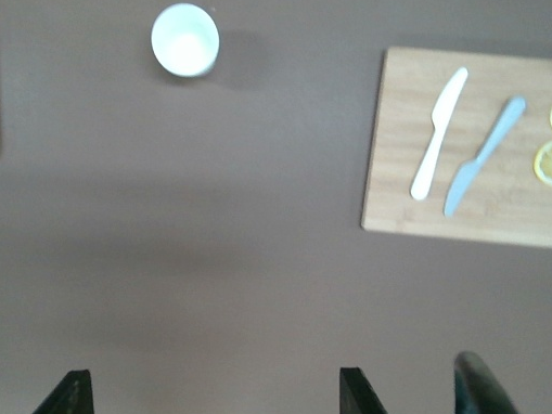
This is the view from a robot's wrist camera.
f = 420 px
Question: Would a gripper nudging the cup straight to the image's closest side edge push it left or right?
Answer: Left.

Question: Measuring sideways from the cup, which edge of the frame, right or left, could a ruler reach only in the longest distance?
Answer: Right.

